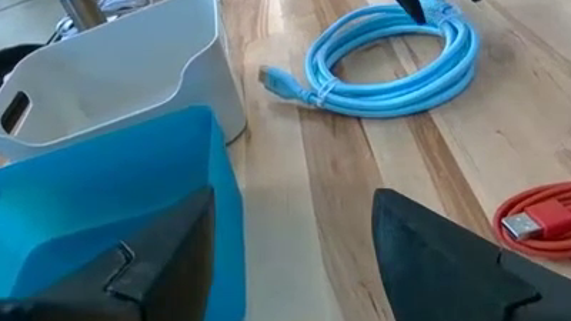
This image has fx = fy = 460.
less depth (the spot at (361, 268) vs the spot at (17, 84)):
spot at (361, 268)
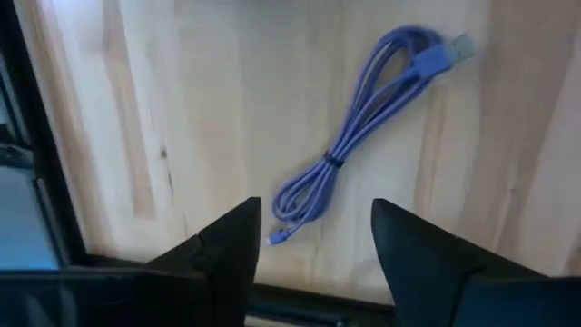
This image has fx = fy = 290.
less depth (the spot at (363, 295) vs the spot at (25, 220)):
spot at (363, 295)
